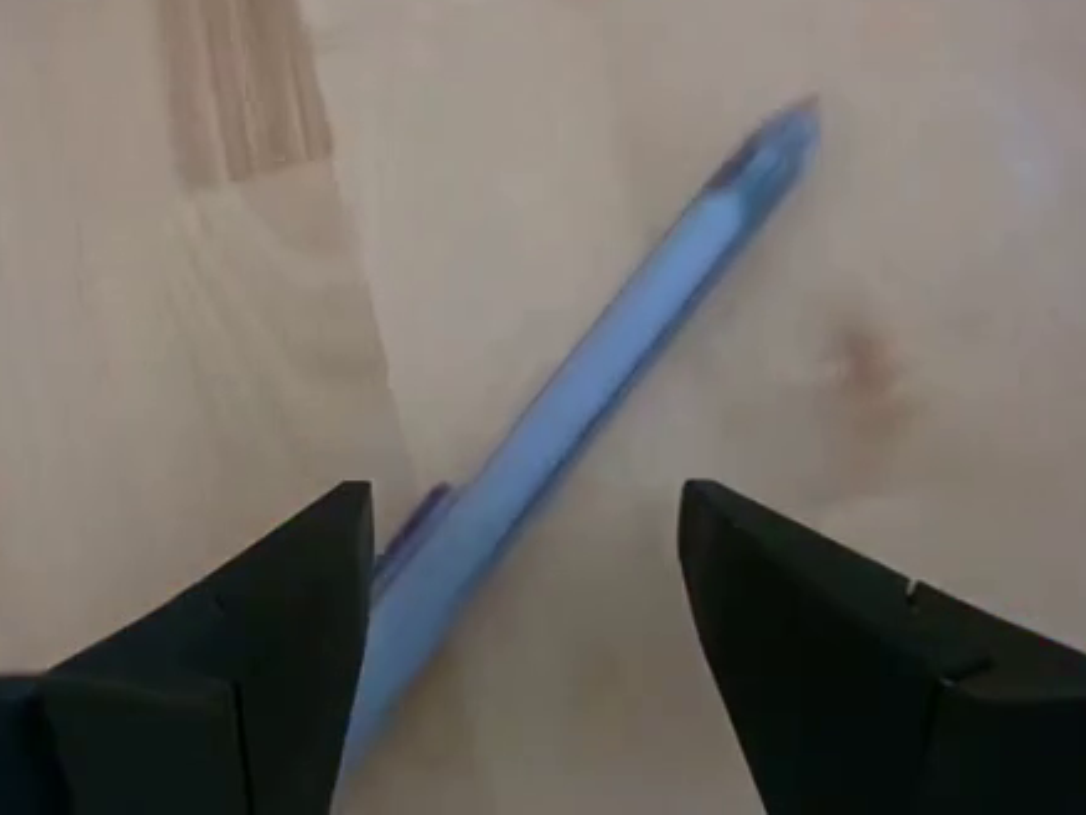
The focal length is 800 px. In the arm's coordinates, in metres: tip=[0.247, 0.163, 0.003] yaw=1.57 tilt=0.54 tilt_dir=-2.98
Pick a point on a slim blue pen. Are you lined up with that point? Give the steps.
Slim blue pen: at (581, 395)
Spot straight below the gripper: (525, 509)
Error right in the image ≈ 0.009 m
Error up in the image ≈ 0.018 m
Image right, in the arm's axes = (cos(yaw), sin(yaw)) = (cos(1.57), sin(1.57)) = (0.001, 1.000)
Image up, in the arm's axes = (-sin(yaw), cos(yaw)) = (-1.000, 0.001)
Move = error right · image right + error up · image up = 0.009 · (0.001, 1.000) + 0.018 · (-1.000, 0.001) = (-0.018, 0.009) m
Goal = tip + move = (0.247, 0.163) + (-0.018, 0.009) = (0.229, 0.172) m
Distance to move = √((-0.018)² + 0.009²) = 0.02012 m
Lined up (within 0.02 m)? 0.02012 ≥ 0.02, so no
